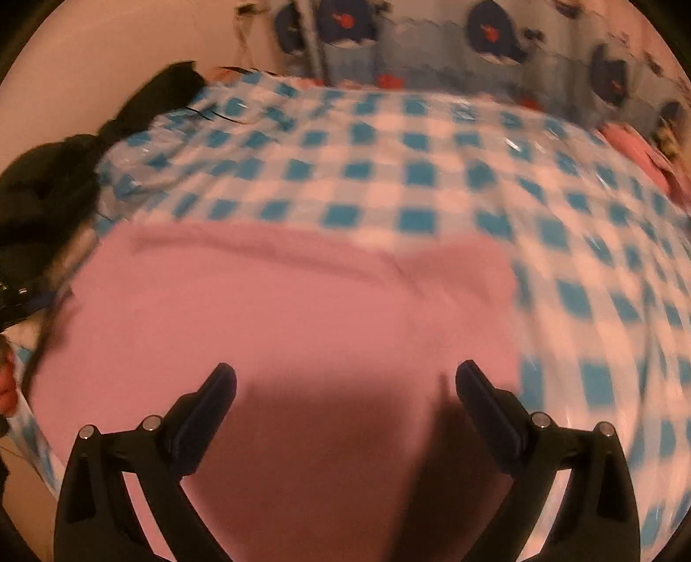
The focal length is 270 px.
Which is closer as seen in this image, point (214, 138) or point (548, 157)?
point (548, 157)

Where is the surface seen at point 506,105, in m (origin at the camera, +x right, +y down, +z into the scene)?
(0.392, -0.434, 0.473)

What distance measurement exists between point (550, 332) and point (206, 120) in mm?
795

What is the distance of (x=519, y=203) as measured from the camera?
0.35 metres

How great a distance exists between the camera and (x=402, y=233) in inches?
13.80

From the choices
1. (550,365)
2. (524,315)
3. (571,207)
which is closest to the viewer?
(550,365)

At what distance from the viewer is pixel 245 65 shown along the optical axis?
27.63 inches

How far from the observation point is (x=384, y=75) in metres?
0.68

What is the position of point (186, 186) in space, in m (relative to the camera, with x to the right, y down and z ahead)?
(-0.343, -0.206, 0.491)

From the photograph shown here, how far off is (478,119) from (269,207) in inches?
19.60

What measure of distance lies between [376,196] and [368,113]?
285 millimetres

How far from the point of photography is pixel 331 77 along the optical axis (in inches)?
27.70

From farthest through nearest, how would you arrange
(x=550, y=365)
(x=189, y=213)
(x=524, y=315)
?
(x=189, y=213) > (x=524, y=315) > (x=550, y=365)

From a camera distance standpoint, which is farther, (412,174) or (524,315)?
(412,174)

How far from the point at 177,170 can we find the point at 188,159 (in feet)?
0.14

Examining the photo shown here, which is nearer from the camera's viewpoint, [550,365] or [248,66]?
[550,365]

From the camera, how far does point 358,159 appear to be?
471 millimetres

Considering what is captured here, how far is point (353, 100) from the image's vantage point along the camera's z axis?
0.58 metres

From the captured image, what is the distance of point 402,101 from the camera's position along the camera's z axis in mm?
538

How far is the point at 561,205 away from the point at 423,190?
0.867 ft

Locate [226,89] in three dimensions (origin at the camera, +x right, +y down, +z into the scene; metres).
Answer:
(-0.320, -0.520, 0.546)

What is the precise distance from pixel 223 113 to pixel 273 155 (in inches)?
8.84

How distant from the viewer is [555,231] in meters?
0.32
